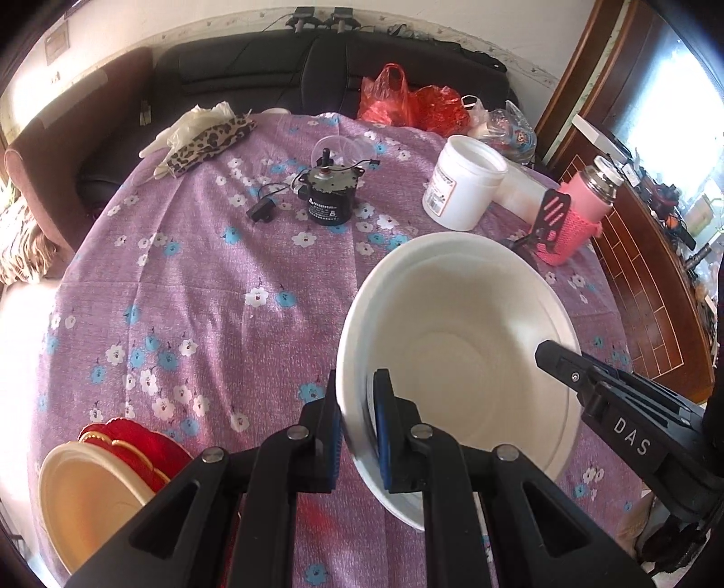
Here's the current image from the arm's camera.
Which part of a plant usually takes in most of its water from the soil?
The roots
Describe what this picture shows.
A black gripper holds a large white bowl by its rim over a table with a purple flowered cloth, with a white tub, a pink bottle, plastic bags and a dark sofa beyond.
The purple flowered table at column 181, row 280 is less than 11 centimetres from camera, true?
No
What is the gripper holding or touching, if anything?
A large white bowl
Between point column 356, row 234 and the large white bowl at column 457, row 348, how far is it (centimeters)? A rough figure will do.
Roughly 19 centimetres in a straight line.
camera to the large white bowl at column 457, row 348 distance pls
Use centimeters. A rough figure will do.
Approximately 17 centimetres.
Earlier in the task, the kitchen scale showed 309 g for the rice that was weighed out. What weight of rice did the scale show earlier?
309 g
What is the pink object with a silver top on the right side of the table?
A bottle or flask
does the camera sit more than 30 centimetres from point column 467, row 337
No
